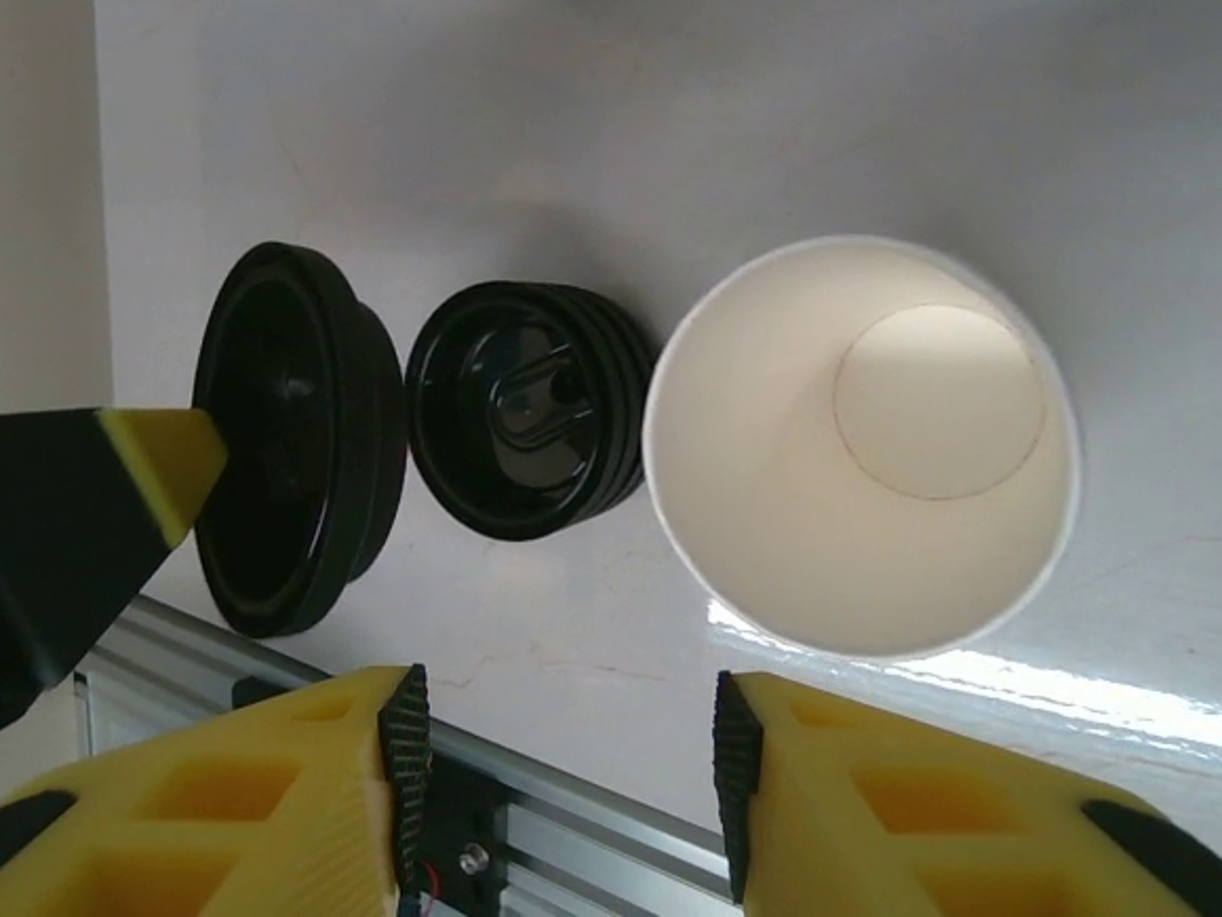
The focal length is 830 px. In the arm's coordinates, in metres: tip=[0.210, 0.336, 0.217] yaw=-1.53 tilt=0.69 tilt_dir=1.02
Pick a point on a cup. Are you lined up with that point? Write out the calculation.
Cup: pixel (797, 454)
Spot straight below the gripper: (932, 466)
Gap right in the picture ~ -0.032 m
Gap up in the picture ~ 0.004 m
Picture right, in the arm's axes = (cos(yaw), sin(yaw)) = (cos(-1.53), sin(-1.53)) = (0.041, -0.999)
Picture up, in the arm's axes = (-sin(yaw), cos(yaw)) = (0.999, 0.041)
Move = gap right * picture right + gap up * picture up = -0.032 * (0.041, -0.999) + 0.004 * (0.999, 0.041) = (0.003, 0.032) m
New position = tip + move = (0.210, 0.336) + (0.003, 0.032) = (0.213, 0.368) m
Length of the move = sqrt(0.003**2 + 0.032**2) = 0.032 m
Lined up (within 0.02 m)? 0.032 >= 0.02, so no
